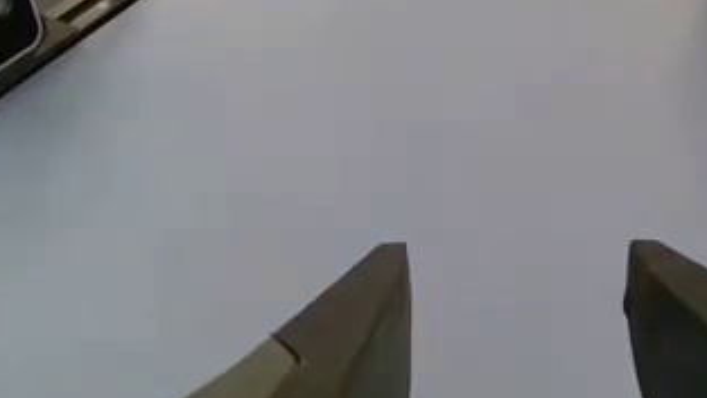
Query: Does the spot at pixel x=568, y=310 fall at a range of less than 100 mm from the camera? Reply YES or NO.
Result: NO
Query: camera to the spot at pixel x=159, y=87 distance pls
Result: 288 mm
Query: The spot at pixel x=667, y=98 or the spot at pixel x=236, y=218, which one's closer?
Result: The spot at pixel x=236, y=218
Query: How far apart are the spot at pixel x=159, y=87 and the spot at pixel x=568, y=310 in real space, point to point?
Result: 171 mm
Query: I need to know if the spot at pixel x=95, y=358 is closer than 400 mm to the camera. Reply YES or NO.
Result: YES
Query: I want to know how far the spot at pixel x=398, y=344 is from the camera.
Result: 91 mm
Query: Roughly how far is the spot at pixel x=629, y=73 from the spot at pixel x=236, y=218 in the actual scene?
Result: 185 mm
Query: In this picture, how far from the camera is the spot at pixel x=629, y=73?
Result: 316 mm
